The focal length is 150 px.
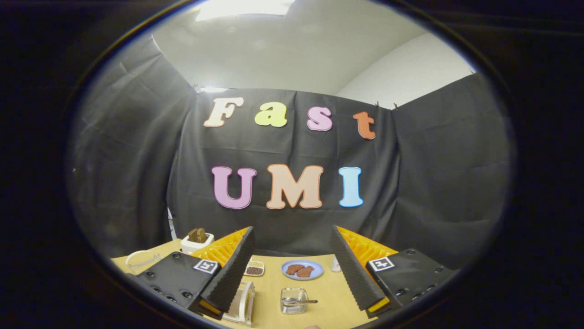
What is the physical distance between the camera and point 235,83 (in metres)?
2.090

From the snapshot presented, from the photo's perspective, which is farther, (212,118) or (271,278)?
(212,118)

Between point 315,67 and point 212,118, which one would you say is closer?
point 212,118

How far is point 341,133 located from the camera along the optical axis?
3.470 ft

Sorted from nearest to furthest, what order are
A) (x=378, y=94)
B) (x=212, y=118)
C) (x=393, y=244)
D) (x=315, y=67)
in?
(x=393, y=244) < (x=212, y=118) < (x=378, y=94) < (x=315, y=67)

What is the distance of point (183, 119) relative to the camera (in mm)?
955

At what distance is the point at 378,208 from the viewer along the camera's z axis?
91.7 cm

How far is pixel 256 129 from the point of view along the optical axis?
1016mm

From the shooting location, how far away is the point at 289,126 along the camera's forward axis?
1040mm

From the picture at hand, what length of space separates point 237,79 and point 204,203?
2371 millimetres

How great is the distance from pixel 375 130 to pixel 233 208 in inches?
50.39

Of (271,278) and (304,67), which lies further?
(304,67)

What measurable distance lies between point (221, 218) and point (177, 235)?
486mm

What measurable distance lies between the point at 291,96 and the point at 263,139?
51.7cm

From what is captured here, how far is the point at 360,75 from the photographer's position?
1.802 metres

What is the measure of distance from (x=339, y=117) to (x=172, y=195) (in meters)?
1.488

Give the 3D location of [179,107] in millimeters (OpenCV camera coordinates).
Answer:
(-992, -625, 882)

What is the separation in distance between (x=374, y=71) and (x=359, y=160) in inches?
68.37

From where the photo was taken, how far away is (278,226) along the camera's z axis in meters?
0.872

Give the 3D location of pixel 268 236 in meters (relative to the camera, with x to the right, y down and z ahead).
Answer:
(-0.166, 0.478, 0.854)

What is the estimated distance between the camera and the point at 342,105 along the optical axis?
1.131 meters

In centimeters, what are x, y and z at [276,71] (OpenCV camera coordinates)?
(-28.7, -185.7, 191.2)

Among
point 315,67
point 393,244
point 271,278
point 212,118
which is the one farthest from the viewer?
point 315,67
